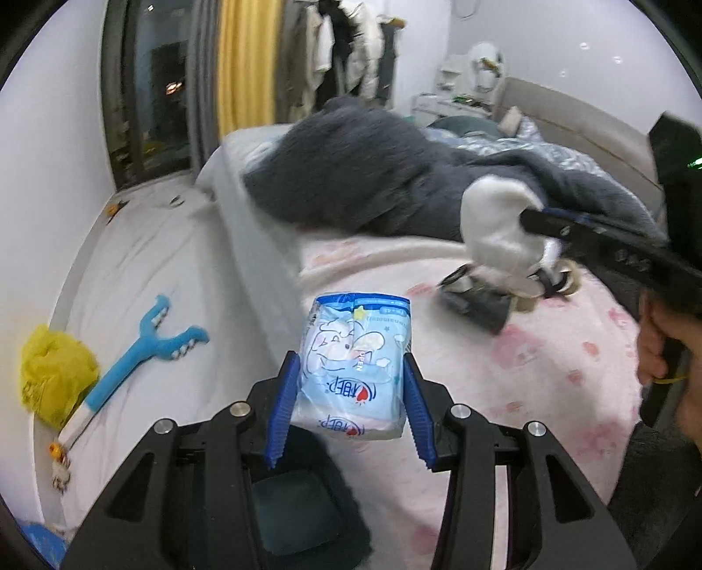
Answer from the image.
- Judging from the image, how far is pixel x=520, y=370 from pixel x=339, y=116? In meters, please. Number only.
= 0.298
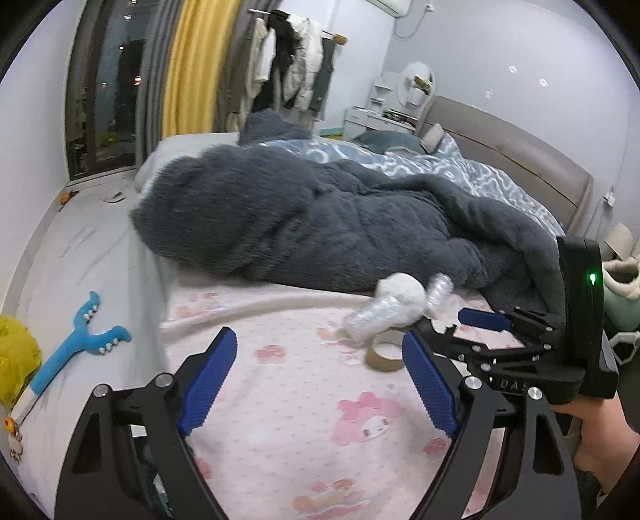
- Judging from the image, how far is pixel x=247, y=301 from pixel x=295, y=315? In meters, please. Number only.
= 0.056
